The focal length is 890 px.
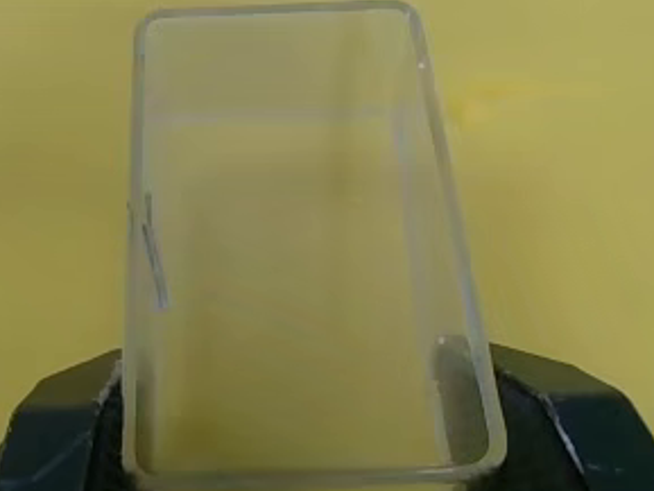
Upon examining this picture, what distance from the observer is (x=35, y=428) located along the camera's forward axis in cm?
7.0

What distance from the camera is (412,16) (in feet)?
0.390

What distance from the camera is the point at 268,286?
113 mm

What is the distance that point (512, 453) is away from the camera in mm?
80

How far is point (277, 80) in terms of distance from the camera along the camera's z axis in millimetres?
122

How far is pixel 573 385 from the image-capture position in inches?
3.12

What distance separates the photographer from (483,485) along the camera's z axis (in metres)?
0.080

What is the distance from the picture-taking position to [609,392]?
7.8cm

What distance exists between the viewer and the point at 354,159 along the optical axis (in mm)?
128
